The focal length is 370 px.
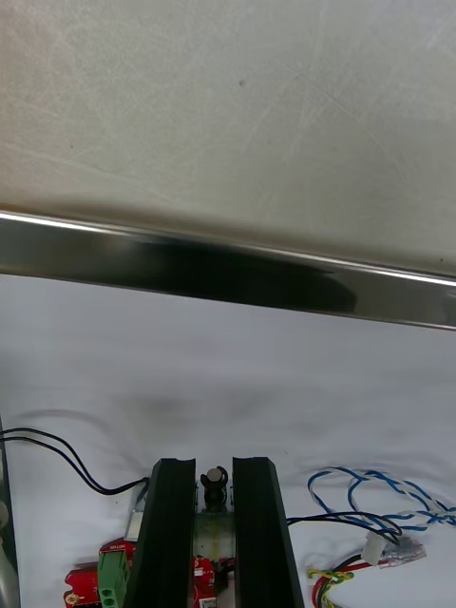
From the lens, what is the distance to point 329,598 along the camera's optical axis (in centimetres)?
18.7

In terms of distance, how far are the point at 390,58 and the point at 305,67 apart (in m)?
0.019

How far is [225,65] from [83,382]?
92 millimetres

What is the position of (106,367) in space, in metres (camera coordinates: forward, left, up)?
(0.110, 0.033, -0.021)

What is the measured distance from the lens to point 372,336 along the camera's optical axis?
0.369ft

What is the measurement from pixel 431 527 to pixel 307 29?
0.196m

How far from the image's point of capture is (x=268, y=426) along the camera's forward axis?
12.7cm

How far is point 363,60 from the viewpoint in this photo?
3.20 inches

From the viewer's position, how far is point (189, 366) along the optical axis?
0.112 m

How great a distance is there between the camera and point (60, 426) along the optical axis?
119 millimetres

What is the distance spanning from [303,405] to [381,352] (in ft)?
0.099

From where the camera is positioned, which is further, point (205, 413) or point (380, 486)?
point (380, 486)

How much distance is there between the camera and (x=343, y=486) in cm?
14.6

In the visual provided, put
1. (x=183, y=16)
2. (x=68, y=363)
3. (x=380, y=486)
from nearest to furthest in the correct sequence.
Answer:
(x=183, y=16), (x=68, y=363), (x=380, y=486)

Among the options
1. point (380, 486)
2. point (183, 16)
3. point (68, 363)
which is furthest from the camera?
point (380, 486)

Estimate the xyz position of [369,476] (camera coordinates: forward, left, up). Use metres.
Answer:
(0.144, -0.058, -0.071)

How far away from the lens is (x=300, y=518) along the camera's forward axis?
153 millimetres

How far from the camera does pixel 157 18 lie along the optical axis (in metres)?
0.075

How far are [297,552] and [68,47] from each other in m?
0.200

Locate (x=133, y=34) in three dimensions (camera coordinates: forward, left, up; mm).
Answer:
(76, 18, 54)

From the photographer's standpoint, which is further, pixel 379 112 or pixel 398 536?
pixel 398 536

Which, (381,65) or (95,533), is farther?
(95,533)
